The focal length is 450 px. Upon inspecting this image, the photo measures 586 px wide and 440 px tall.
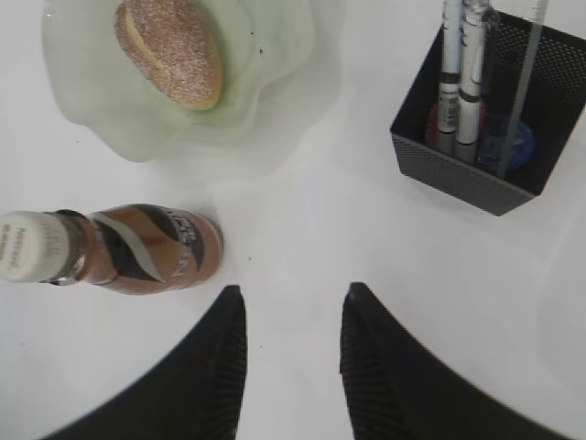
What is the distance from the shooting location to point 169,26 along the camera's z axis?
30.8cm

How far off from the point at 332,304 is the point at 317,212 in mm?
68

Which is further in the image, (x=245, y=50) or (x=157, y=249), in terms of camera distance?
(x=245, y=50)

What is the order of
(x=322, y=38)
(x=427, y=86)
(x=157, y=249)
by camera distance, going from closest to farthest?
1. (x=427, y=86)
2. (x=157, y=249)
3. (x=322, y=38)

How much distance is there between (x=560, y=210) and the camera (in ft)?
0.946

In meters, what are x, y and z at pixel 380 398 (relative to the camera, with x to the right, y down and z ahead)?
(0.015, 0.034, 0.077)

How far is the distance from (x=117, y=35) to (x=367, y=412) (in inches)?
12.42

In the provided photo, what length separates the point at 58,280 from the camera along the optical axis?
0.215 meters

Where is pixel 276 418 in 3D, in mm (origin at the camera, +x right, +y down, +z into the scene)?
(-13, 155, 324)

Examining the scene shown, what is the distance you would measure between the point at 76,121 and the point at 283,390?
246mm

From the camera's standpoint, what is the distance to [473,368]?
11.52 inches

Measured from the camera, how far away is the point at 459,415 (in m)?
0.064

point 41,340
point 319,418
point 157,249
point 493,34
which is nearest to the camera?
point 493,34

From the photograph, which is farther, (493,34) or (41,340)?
(41,340)

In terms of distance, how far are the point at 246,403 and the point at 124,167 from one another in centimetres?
21.4

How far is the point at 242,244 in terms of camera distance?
1.133 ft

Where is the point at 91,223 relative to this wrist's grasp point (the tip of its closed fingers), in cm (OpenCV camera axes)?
(-10.3, -1.5, 11.0)

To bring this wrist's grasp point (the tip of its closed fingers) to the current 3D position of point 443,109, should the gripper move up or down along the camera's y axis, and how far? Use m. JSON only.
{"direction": "up", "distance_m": 0.075}

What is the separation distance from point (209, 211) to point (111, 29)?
16.9cm

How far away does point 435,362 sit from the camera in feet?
0.264

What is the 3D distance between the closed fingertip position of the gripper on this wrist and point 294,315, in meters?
0.215

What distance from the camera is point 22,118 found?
0.419m

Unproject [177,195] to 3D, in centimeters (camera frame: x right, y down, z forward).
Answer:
(-9.6, -0.5, 36.6)

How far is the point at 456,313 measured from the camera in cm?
29.9

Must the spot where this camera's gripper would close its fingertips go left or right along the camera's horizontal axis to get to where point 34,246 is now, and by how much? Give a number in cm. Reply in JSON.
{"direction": "left", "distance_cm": 11.2}

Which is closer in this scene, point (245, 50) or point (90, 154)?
point (245, 50)

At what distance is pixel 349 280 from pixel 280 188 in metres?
0.086
